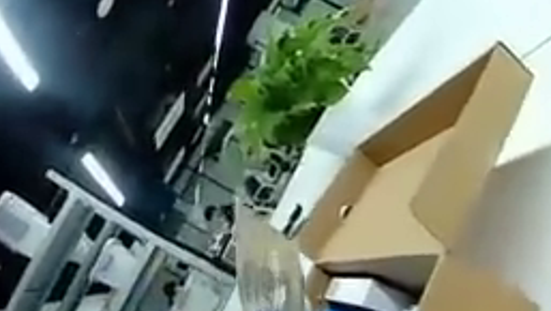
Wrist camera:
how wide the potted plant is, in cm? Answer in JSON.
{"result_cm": 17.4}

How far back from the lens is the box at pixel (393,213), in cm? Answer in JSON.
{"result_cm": 38.7}

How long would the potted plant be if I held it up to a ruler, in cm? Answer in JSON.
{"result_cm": 36.8}

